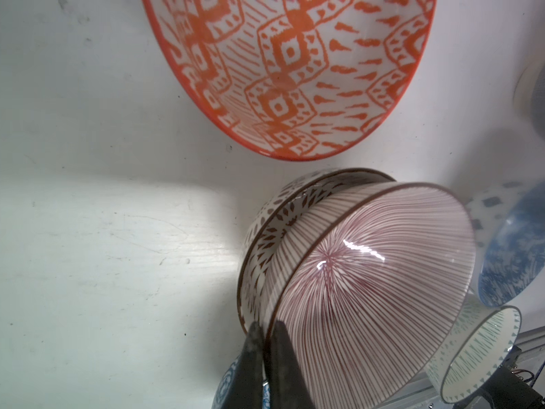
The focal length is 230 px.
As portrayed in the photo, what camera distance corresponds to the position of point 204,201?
0.148 metres

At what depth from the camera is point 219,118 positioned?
0.274ft

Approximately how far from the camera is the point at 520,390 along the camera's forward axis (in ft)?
1.235

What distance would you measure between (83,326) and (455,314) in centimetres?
22.4

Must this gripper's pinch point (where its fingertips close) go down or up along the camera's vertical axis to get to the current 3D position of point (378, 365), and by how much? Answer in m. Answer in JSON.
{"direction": "down", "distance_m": 0.041}

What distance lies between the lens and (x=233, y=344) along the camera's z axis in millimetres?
194

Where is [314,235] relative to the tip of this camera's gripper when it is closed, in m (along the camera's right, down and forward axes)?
(0.017, -0.039, -0.010)

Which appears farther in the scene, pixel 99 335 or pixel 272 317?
pixel 99 335

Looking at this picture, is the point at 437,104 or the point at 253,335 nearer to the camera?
the point at 253,335

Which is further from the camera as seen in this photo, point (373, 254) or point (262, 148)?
point (373, 254)

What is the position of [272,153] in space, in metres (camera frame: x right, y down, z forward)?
(0.000, -0.019, 0.094)

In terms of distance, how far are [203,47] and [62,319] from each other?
0.169 metres

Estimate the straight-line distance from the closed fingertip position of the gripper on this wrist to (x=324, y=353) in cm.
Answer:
6.9

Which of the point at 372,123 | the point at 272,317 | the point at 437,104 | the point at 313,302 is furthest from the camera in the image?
the point at 437,104

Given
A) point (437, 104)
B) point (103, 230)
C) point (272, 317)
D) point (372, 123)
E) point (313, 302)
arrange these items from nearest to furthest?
point (272, 317) < point (372, 123) < point (103, 230) < point (313, 302) < point (437, 104)

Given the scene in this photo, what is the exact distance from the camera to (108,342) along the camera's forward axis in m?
0.154

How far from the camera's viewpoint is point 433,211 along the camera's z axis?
0.119 metres

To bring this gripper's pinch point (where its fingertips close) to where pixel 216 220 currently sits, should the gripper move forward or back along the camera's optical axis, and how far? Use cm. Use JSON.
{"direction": "forward", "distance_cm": 5.9}

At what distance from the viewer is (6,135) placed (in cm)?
10.4

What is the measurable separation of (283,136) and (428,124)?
0.517 ft

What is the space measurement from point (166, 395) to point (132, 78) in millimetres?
217

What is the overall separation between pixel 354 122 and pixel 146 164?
0.114m

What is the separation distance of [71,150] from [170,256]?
7.6 centimetres

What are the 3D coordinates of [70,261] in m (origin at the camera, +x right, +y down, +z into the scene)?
(-0.116, 0.031, 0.131)

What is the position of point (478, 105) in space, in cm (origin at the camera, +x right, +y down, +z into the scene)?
(18.7, -8.4, 20.9)

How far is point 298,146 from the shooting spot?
10.3cm

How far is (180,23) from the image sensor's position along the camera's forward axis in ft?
0.284
